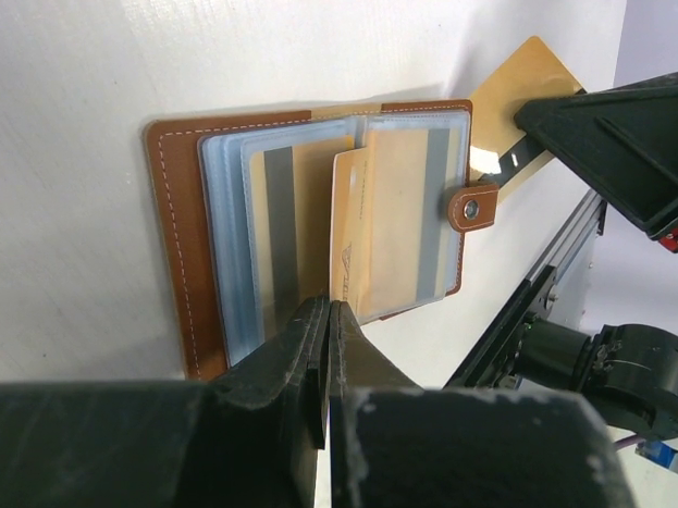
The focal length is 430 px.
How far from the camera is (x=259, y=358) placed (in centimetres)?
9.0

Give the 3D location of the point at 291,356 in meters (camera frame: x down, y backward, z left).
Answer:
(0.022, -0.092, 0.010)

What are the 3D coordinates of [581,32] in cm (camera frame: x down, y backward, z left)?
(-18.6, -35.3, -20.4)

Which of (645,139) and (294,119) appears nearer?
(294,119)

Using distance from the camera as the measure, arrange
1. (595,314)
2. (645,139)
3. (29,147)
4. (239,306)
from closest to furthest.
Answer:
(29,147) → (239,306) → (645,139) → (595,314)

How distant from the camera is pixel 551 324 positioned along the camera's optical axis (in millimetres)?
406

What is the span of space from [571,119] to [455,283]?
0.10 meters

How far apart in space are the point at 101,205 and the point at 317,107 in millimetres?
83

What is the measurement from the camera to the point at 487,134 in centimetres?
21.7

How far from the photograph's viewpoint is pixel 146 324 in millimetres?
129

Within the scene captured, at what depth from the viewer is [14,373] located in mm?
106

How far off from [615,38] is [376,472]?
55.1 cm

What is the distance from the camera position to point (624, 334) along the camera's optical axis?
361 mm

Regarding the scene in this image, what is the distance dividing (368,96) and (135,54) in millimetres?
95

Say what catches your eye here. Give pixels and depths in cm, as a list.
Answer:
- gold card (352, 228): 16.6 cm

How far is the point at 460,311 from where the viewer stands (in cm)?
31.2

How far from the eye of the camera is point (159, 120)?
11.6 centimetres

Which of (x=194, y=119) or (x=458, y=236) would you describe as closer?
(x=194, y=119)
